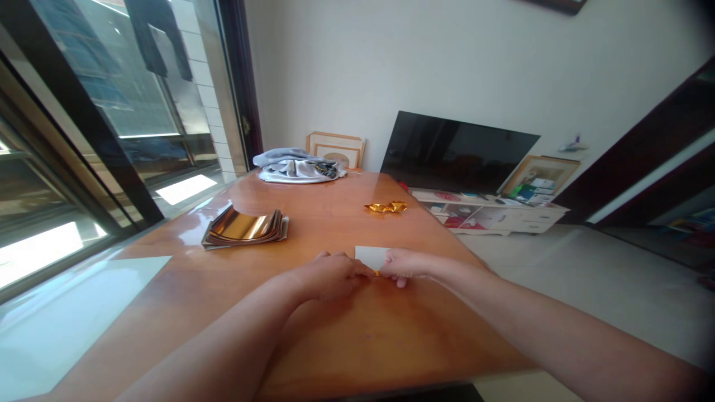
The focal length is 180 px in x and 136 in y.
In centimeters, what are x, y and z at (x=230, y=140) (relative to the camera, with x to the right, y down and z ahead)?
(-87.5, -59.4, 121.3)

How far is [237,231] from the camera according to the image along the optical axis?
38.1 centimetres

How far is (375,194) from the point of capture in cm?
82.5

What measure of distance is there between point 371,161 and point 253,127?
2.989 feet

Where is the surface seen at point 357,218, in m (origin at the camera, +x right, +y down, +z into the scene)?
(-0.006, 0.053, 0.578)

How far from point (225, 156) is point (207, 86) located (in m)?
0.528

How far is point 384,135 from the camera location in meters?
1.386

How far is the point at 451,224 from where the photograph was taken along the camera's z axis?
6.306 ft

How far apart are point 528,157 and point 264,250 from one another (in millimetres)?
2428

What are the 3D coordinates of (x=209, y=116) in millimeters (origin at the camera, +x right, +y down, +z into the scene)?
(-953, -756, 1138)

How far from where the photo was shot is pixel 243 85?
39.70 inches

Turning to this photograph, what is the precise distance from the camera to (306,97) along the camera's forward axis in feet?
4.569

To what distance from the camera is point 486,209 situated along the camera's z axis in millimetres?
1799

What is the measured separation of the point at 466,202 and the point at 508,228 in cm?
78.9

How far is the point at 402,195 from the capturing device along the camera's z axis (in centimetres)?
83.9

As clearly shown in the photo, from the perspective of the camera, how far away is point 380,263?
39.6 cm

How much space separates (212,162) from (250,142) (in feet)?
6.816
